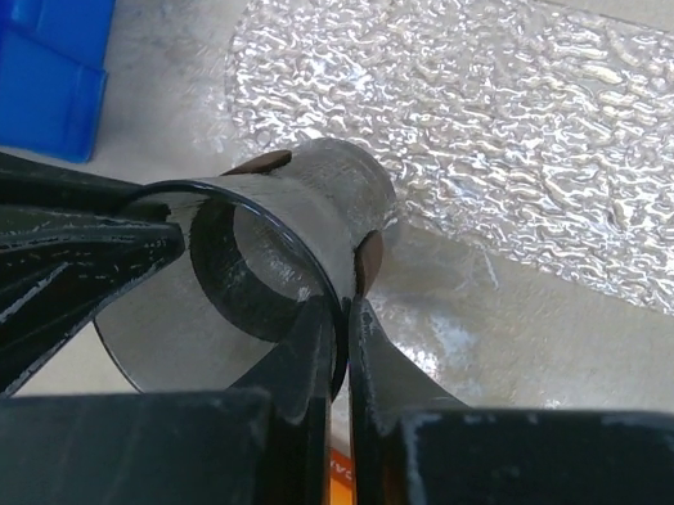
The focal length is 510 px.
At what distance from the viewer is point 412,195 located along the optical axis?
9.81 inches

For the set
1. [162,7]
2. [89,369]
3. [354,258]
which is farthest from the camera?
[89,369]

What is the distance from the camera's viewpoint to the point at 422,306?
9.91 inches

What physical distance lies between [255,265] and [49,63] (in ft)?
0.505

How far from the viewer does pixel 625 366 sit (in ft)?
0.755

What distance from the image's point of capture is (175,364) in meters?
0.172

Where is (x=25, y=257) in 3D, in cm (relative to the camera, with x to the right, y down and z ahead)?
(-7.1, 0.1, 11.5)

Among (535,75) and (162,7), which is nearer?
(535,75)

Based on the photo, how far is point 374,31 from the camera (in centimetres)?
24.9

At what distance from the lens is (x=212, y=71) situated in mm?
272

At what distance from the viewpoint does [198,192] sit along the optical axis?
136 mm

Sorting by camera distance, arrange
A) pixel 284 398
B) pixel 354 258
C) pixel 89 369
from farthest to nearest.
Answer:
pixel 89 369 > pixel 354 258 > pixel 284 398

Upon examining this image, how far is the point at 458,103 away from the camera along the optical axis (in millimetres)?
241

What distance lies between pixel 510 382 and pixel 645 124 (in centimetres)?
13.4

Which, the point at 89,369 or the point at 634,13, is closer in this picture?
the point at 634,13

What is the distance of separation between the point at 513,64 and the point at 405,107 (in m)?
0.053

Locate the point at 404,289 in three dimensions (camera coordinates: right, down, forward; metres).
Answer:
(0.034, 0.019, 0.253)

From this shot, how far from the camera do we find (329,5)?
253 millimetres

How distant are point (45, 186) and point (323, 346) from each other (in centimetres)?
8.2

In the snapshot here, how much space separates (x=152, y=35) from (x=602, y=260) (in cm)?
26.2

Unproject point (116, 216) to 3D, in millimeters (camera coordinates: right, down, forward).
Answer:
(-60, -10, 139)

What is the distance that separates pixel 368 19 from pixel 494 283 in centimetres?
14.4

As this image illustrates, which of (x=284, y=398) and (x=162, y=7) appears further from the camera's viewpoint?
(x=162, y=7)
